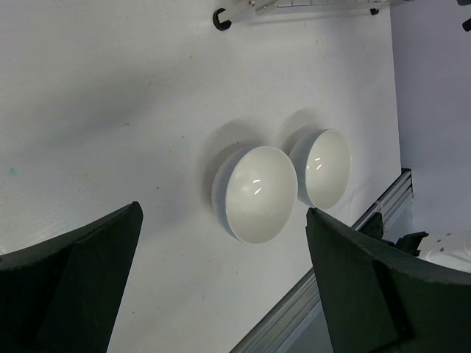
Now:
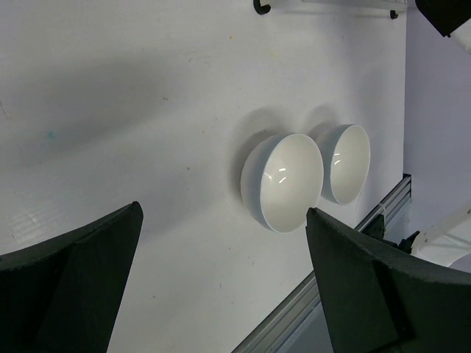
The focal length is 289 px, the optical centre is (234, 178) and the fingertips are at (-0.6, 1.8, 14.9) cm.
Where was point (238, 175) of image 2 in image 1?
[209, 190]
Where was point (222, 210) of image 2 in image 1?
[197, 224]
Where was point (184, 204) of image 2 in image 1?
[156, 222]
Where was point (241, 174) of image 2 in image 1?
[212, 189]
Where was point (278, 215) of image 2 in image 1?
[249, 228]
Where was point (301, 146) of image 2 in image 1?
[270, 157]
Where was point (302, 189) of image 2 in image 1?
[277, 198]
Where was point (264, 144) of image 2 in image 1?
[231, 159]
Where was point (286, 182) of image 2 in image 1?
[261, 192]
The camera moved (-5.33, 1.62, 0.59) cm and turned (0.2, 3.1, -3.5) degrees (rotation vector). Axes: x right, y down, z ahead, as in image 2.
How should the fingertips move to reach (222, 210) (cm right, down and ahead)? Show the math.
In image 1: (197, 224)
Lens distortion: small
Without the rotation = (197, 224) rotated by (-0.2, -3.1, 3.5) degrees = (178, 223)
Disparity in x = 178 - 222 = -44 px
Pixels from centre = 178 - 234 = -56 px
Depth = (focal length * move right - pixels from centre * move ahead) / disparity = (289 * (-5.33) - (-56) * 0.59) / (-44) = (-1540.37 - (-33.04)) / (-44) = -1507.33 / (-44) = 34.3 cm
Right of the camera = (x - centre x) * depth / focal length = (222 - 234) * 34.3 / 289 = -1.4 cm
Down from the camera = (y - centre y) * depth / focal length = (210 - 178) * 34.3 / 289 = 3.8 cm
From the fingertips = (right, down, depth) - fingertips = (-1.4, 3.8, 34.3) - (-0.6, 1.8, 14.9) = (-0.8, 2.0, 19.4) cm
Between the fingers? no
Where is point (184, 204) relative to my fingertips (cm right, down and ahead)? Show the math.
In image 1: (156, 222)
Lens distortion: small
Without the rotation = (156, 222) rotated by (-0.2, -3.1, 3.5) degrees = (136, 218)
Disparity in x = 136 - 184 = -48 px
Pixels from centre = 136 - 234 = -98 px
Depth = (focal length * move right - pixels from centre * move ahead) / disparity = (289 * (-5.33) - (-98) * 0.59) / (-48) = (-1540.37 - (-57.82)) / (-48) = -1482.55 / (-48) = 30.9 cm
Right of the camera = (x - centre x) * depth / focal length = (184 - 234) * 30.9 / 289 = -5.3 cm
Down from the camera = (y - centre y) * depth / focal length = (204 - 178) * 30.9 / 289 = 2.8 cm
From the fingertips = (right, down, depth) - fingertips = (-5.3, 2.8, 30.9) - (-0.6, 1.8, 14.9) = (-4.7, 1.0, 16.0) cm
Between the fingers? no
